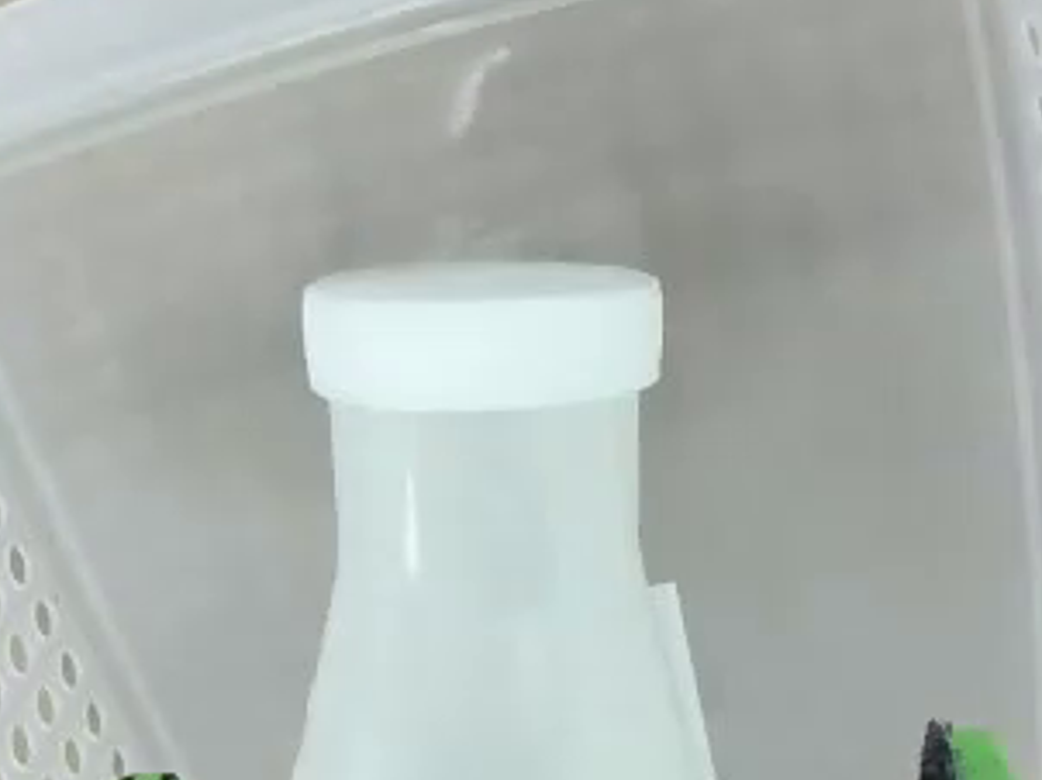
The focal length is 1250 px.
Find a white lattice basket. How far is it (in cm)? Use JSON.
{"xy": [926, 91], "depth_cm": 19.5}
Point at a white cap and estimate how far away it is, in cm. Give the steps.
Position in the image: (436, 333)
Opposite edges: (305, 336), (660, 336)
Apparent size = 660 - 305 = 355 px
Real size ≈ 4.9 cm
Depth = focal length * real size / apparent size = 1250 * 4.9 / 355 = 17.3 cm
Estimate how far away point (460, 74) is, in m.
0.19
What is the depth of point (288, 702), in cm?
24.7
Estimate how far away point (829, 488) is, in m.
0.23
